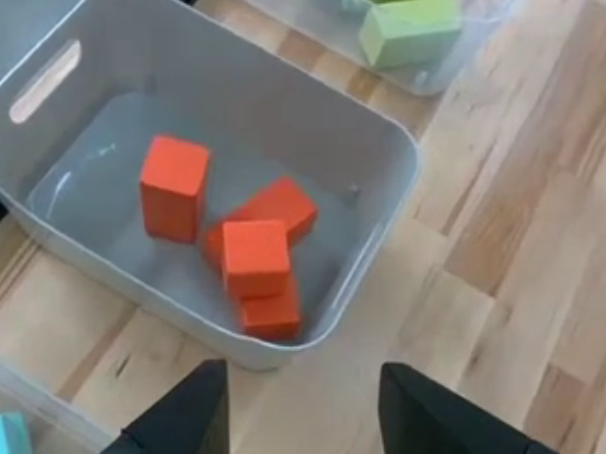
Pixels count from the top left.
<question>Nudging the red-orange cube near <171, 178> so it sits further from the image's vertical centre line means moving it which way, left or right?</question>
<answer>left</answer>
<question>Which way does the red-orange cube near <171, 178> travel if it's shoved outward, away from the photo's middle, left or right?</question>
<answer>left</answer>
